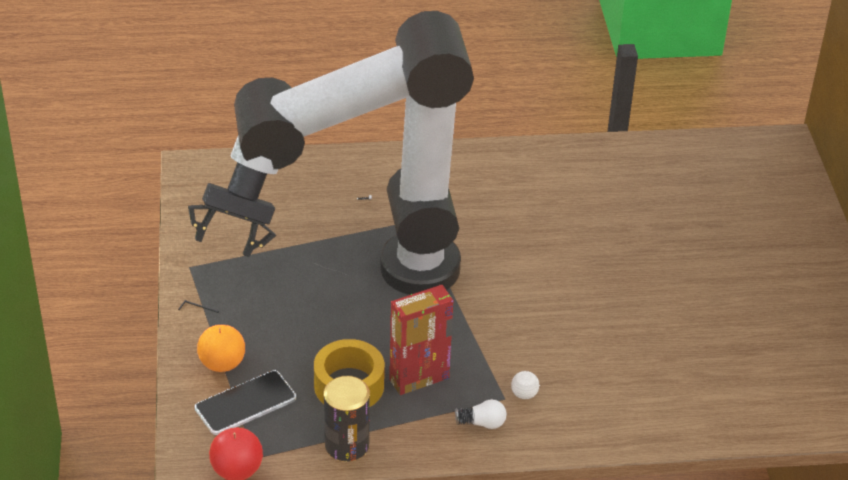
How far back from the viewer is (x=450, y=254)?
2840 millimetres

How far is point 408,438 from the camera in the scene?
8.504 feet

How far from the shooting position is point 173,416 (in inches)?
102.82

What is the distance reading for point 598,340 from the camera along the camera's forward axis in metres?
2.75

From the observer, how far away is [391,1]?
15.541 ft

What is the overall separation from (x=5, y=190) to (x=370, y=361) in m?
0.74

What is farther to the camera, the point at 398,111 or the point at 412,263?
the point at 398,111

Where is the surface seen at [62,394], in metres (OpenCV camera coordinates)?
(-0.763, 0.326, 3.643)

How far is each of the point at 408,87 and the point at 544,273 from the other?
0.49 metres

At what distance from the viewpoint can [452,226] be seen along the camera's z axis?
8.962ft

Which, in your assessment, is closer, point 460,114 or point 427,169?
point 427,169

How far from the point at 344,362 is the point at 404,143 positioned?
352 mm

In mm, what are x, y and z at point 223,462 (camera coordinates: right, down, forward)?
(-288, 319, 2479)

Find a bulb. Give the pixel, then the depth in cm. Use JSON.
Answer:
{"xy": [482, 414], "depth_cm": 258.5}

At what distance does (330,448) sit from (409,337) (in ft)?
0.66

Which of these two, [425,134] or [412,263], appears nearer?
[425,134]

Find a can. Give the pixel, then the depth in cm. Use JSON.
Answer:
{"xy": [346, 418], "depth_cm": 248.4}

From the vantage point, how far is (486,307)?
280.2 cm

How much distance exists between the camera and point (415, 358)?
8.573 feet
